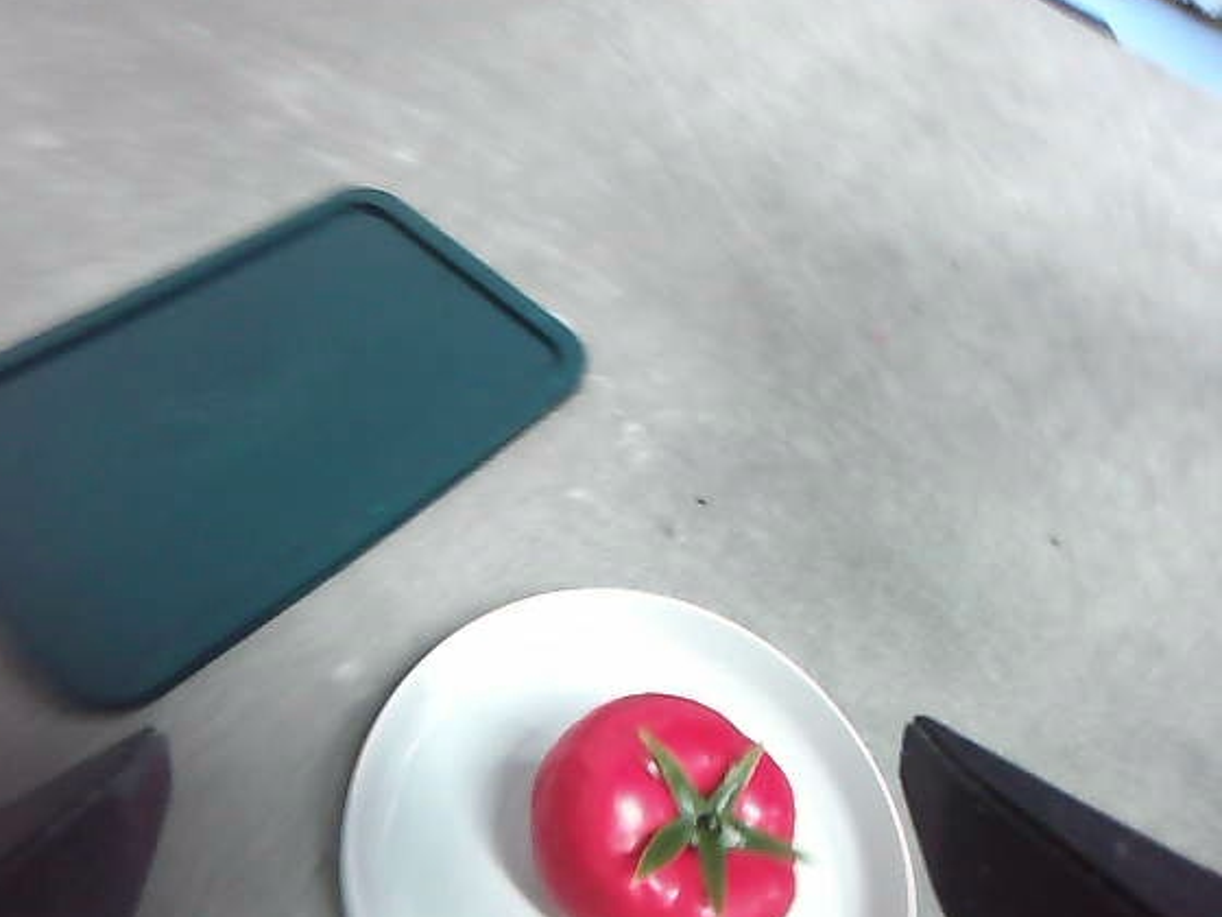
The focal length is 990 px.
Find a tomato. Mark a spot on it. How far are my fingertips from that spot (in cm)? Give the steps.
Where the fingertips would meet: pixel (548, 750), depth ≈ 12.3 cm
Tomato: pixel (662, 811), depth ≈ 28.5 cm
Forward = object depth − fingertip depth = 28.5 − 12.3 = 16.2 cm
Right of the fingertips ≈ 3.4 cm
Down from the fingertips ≈ 5.6 cm
Distance = √(forward² + right² + down²) = √(16.2² + 3.4² + 5.6²) = 17.5 cm
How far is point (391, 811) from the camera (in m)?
0.322
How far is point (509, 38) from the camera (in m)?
0.623
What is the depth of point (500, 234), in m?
0.515
